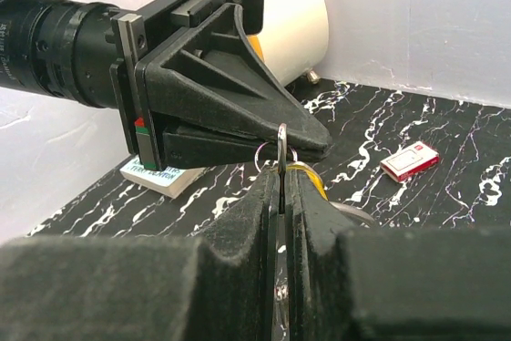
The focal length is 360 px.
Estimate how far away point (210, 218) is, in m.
0.49
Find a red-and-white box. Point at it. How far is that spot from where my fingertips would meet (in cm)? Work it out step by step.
Where the fingertips would meet: pixel (272, 171), depth ~ 14.9 cm
Red-and-white box: pixel (417, 157), depth ~ 48.4 cm
Ahead = object depth - fingertip depth = 48.4 - 14.9 = 33.5 cm
Right of the fingertips ~ 17.8 cm
Down from the fingertips ~ 1.9 cm
Distance = sqrt(ahead**2 + right**2 + down**2) = sqrt(33.5**2 + 17.8**2 + 1.9**2) = 38.0 cm
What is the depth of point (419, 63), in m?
0.61
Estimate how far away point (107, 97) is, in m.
0.19
